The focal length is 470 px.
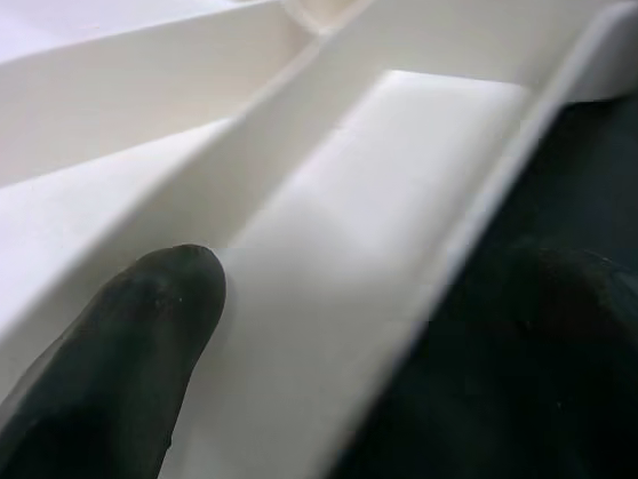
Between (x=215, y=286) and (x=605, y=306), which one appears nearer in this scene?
(x=605, y=306)

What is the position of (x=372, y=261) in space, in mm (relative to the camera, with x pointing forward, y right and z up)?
(112, 13, -5)

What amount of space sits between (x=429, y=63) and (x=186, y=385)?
0.120 meters

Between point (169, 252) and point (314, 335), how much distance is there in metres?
0.036

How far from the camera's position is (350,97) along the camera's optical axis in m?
0.142

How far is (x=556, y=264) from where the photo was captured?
80mm

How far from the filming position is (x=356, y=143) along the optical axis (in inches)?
5.57

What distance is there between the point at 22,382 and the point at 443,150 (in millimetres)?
114

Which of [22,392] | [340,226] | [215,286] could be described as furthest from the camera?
[340,226]

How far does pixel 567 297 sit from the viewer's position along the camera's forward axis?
0.244 feet

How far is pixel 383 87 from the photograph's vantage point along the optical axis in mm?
151

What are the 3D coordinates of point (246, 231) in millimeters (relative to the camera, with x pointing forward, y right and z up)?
(123, -19, 2)

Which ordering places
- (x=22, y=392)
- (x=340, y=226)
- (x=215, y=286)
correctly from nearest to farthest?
1. (x=22, y=392)
2. (x=215, y=286)
3. (x=340, y=226)

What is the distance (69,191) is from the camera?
0.442 feet

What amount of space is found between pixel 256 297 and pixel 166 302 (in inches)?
1.40

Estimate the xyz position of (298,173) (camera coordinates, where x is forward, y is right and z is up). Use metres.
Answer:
(0.134, -0.006, 0.019)

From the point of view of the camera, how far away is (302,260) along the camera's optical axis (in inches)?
4.63

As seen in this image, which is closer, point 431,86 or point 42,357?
point 42,357

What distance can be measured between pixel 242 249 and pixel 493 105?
0.087 m

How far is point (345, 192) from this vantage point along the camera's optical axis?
5.14 inches

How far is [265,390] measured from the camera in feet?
0.310

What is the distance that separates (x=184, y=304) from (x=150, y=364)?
1.7 cm

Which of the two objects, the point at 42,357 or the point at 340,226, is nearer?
the point at 42,357
